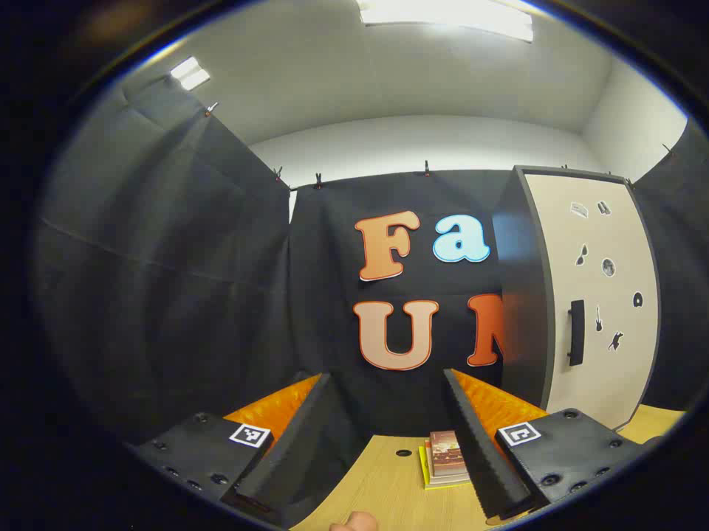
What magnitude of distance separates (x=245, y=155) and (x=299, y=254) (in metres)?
0.572

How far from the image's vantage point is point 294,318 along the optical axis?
3.227ft

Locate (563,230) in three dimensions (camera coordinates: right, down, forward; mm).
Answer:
(416, -84, 332)

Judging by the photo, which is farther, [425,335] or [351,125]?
[351,125]

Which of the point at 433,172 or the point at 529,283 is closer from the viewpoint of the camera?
the point at 529,283

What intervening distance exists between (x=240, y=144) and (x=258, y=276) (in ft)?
2.063

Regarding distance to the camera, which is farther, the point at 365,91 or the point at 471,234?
the point at 365,91

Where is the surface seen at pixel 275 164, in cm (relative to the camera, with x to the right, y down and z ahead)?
(-76.4, -105.5, 192.3)

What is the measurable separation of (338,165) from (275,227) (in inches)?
40.23

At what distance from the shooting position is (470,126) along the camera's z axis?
62.59 inches

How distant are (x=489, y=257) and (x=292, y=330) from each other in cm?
88.9

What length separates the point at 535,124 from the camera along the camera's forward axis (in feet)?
4.843

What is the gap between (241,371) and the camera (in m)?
0.627

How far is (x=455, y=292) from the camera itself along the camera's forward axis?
821 millimetres

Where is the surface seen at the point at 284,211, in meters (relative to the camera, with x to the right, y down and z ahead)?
(-0.360, -0.309, 1.137)

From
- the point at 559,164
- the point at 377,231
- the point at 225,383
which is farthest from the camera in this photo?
the point at 559,164

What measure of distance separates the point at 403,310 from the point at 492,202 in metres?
0.667

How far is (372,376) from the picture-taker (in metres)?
0.855

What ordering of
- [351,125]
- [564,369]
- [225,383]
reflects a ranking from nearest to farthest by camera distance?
[564,369] < [225,383] < [351,125]

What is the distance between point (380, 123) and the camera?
5.907ft

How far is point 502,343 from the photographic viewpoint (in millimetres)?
671

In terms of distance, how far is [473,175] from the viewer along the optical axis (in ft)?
3.148

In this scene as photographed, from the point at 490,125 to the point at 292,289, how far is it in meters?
2.263
